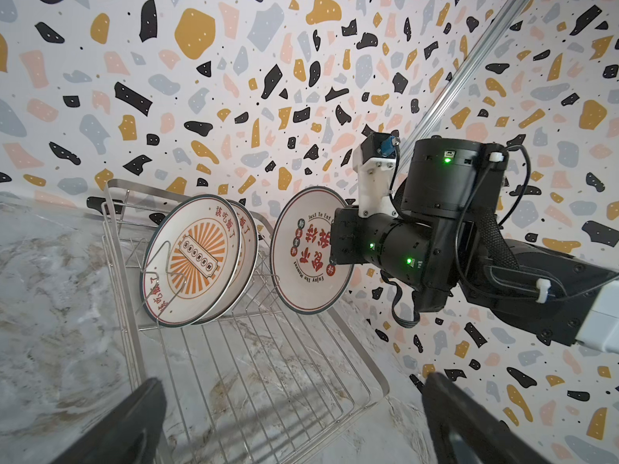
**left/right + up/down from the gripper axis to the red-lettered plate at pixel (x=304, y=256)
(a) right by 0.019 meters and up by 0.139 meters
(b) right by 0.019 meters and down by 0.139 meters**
(b)

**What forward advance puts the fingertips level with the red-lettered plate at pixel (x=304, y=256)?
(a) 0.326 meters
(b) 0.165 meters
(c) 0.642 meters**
(a)

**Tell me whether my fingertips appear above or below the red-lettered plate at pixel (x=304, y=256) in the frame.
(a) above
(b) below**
(b)

